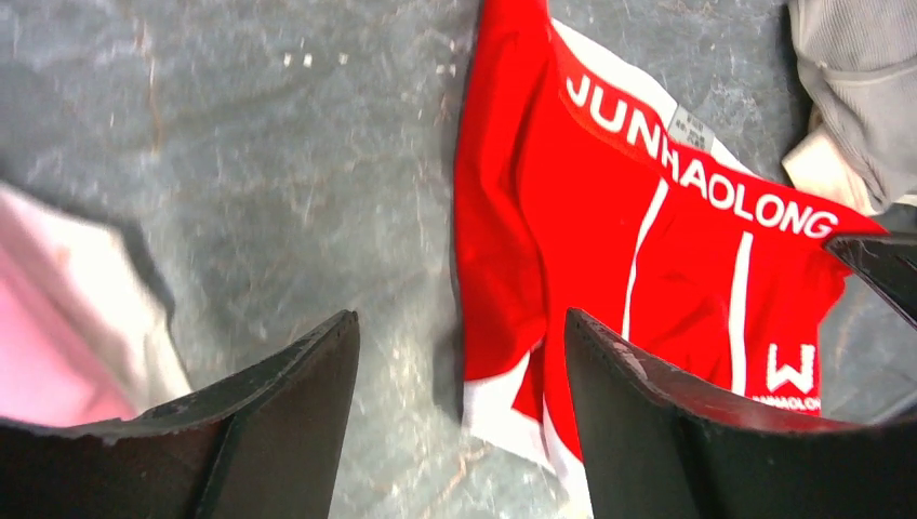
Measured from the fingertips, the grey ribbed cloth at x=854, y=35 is 32.9 cm away.
